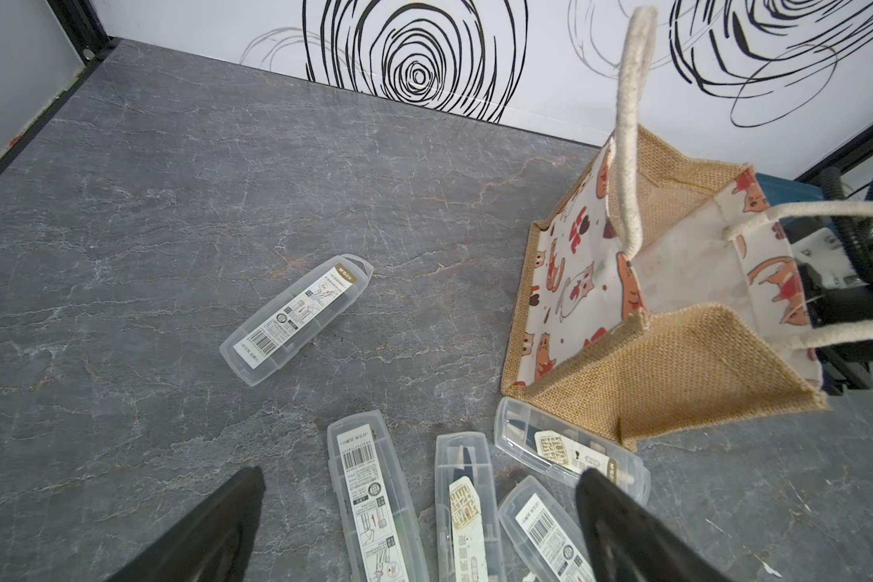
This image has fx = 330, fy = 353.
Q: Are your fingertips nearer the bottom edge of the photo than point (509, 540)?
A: No.
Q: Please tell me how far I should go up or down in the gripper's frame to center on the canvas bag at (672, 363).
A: Shift 5.8 cm down.
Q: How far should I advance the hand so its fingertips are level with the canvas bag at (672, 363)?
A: Still 12.4 cm.
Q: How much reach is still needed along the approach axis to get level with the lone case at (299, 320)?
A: Around 16.9 cm to go.
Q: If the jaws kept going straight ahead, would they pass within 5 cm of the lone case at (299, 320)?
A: no
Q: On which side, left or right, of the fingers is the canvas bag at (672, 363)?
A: Right, that's it.
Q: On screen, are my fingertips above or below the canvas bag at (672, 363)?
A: In the image, the fingertips are below the canvas bag at (672, 363).
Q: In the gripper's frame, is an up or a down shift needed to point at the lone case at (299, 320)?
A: Go down.
